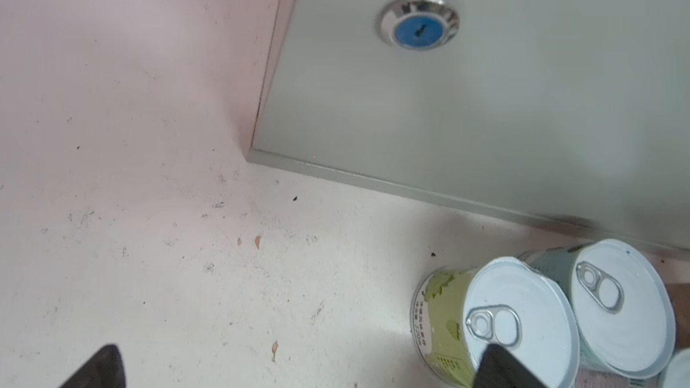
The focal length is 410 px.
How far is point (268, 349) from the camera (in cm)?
25.5
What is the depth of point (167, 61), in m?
0.30
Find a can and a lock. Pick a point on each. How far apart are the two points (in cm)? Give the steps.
Can: pixel (495, 304), depth ≈ 23.4 cm
Lock: pixel (419, 19), depth ≈ 13.6 cm
Gap in the image plane ≈ 14.6 cm
Depth gap = 23.4 - 13.6 = 9.8 cm
Distance = √(gap in the image plane² + depth gap²) = √(14.6² + 9.8²) = 17.6 cm
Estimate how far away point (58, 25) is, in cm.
29.5
